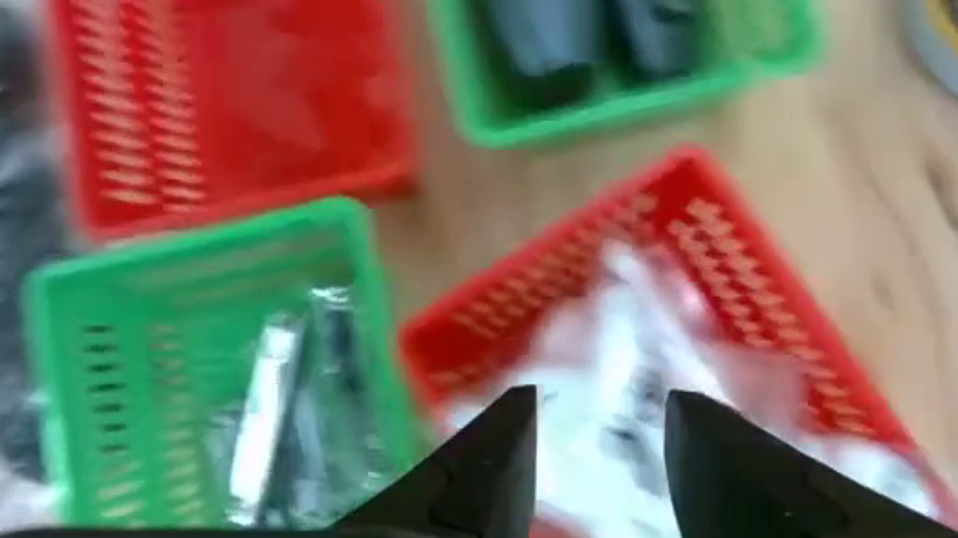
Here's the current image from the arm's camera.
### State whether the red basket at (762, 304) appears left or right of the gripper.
Right.

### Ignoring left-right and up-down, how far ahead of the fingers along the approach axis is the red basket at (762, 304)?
About 8.4 cm.

